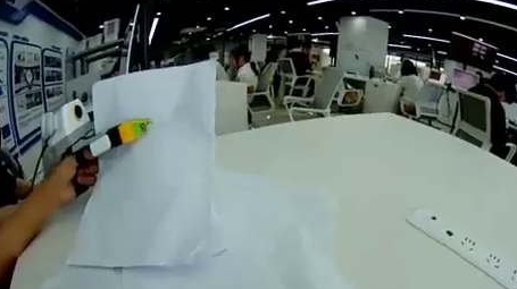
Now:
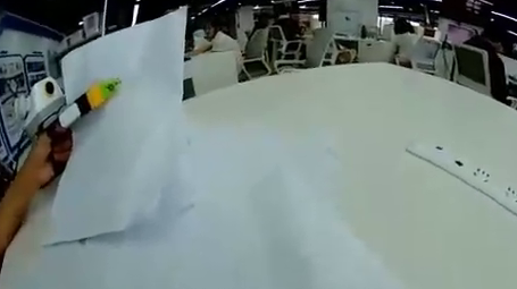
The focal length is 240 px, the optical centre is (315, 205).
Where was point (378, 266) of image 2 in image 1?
out of view
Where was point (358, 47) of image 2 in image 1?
[365, 87]
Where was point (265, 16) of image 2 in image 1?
[278, 47]
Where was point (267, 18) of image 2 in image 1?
[280, 49]
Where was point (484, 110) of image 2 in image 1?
[481, 168]
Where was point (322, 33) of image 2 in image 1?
[331, 72]
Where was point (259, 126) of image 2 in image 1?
[277, 183]
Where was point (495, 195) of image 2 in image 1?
[478, 262]
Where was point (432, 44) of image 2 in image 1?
[437, 88]
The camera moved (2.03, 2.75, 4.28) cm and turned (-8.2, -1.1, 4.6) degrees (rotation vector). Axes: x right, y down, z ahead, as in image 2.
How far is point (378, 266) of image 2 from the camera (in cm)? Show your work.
Same point in image 1: out of view, so can't triangulate
Depth ≈ 13.8 cm
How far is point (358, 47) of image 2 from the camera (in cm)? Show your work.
Same point in image 1: (365, 87)
Lens distortion: too large to triangulate
Depth ≈ 280.8 cm
